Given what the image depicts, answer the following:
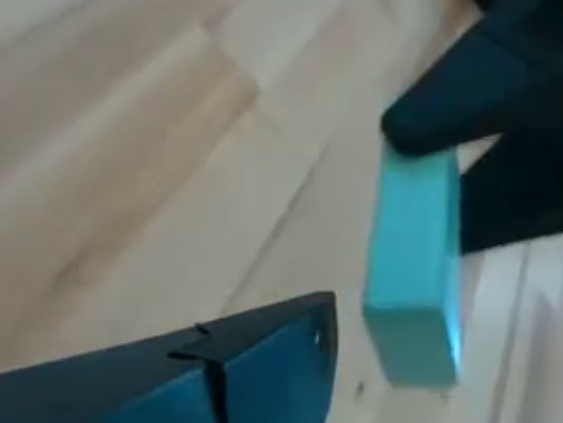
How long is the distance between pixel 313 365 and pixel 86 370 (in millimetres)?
34

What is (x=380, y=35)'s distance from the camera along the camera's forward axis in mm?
415

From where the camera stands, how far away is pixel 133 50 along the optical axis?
0.284m

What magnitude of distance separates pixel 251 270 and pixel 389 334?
16.2 centimetres

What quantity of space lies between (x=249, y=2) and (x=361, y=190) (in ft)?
0.388

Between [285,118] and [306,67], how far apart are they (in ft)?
0.148

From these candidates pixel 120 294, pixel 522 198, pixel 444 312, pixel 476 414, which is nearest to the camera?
pixel 444 312

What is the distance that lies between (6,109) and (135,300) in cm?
8.1

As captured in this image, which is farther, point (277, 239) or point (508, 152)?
point (277, 239)

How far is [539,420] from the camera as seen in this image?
0.365 meters

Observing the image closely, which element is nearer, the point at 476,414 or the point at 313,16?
the point at 476,414

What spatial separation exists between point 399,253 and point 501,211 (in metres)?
0.051

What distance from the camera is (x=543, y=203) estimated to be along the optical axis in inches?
6.07

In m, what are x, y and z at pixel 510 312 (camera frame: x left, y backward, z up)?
(-0.153, -0.391, -0.068)

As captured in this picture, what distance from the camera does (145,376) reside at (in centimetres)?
6.2

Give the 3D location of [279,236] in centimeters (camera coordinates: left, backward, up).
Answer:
(0.0, -29.4, -1.2)

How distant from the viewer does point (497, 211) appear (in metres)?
0.154

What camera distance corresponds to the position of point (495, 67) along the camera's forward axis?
130mm

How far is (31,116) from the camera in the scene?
0.245 metres

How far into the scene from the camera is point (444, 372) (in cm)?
12.2

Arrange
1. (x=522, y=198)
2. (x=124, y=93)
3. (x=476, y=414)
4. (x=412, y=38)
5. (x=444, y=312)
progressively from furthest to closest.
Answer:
(x=412, y=38) > (x=476, y=414) > (x=124, y=93) > (x=522, y=198) > (x=444, y=312)

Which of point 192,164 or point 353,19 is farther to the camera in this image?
point 353,19

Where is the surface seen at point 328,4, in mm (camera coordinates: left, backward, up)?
(-31, -390, 130)
